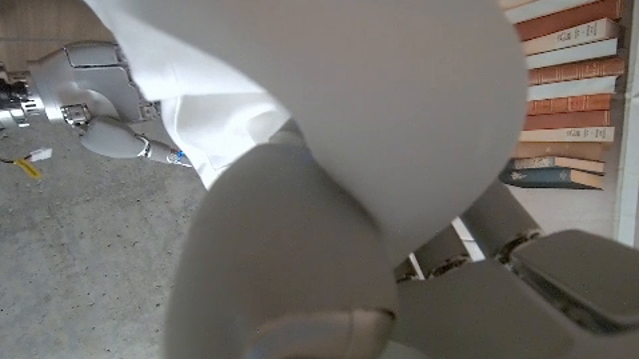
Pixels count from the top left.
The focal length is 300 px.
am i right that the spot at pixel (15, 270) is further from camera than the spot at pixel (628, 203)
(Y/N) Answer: Y.
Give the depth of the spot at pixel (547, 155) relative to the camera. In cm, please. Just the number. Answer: 38.8
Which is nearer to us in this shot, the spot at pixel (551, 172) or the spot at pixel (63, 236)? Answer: spot at pixel (551, 172)
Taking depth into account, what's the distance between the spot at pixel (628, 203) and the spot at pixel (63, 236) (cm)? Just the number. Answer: 102.7
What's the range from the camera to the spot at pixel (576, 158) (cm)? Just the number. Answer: 36.5
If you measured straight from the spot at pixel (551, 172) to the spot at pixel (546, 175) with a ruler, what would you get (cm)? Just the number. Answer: 0.7
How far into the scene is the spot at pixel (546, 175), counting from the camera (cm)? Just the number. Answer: 39.3
